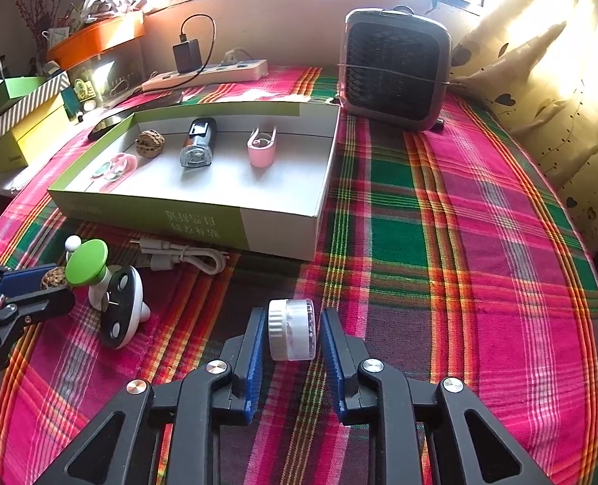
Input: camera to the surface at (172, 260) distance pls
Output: 146 mm from the camera.
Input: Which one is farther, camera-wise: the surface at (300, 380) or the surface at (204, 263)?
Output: The surface at (204, 263).
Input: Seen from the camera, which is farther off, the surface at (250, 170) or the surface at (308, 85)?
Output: The surface at (308, 85) is further.
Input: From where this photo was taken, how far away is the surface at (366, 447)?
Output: Around 87 mm.
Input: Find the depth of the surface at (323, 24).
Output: It's about 407 mm away.
